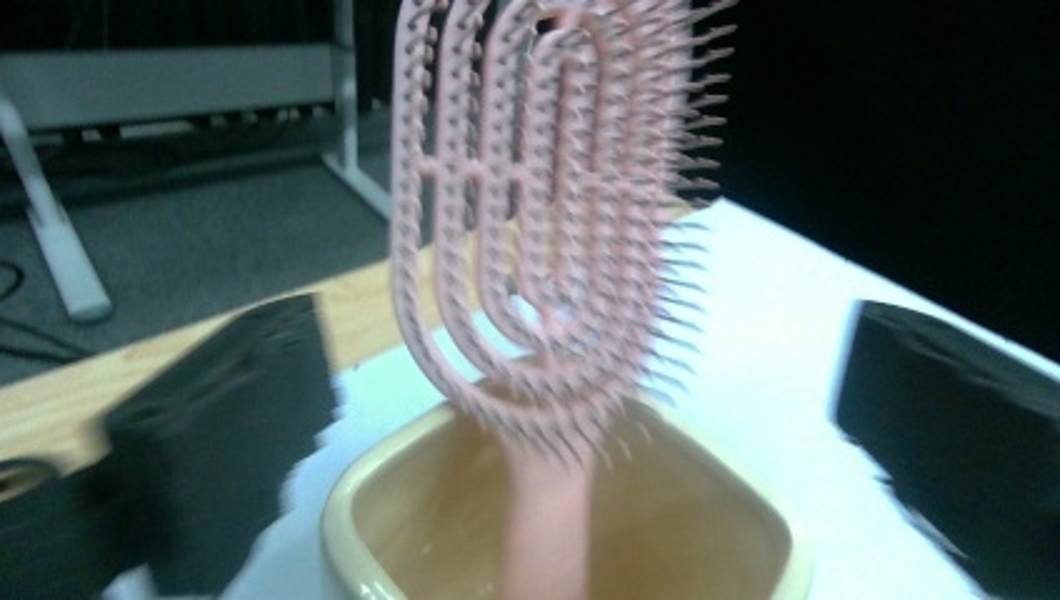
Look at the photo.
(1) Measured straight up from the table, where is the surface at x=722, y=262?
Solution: 0.0 cm
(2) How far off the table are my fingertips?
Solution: 14.7 cm
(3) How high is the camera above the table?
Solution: 22.1 cm
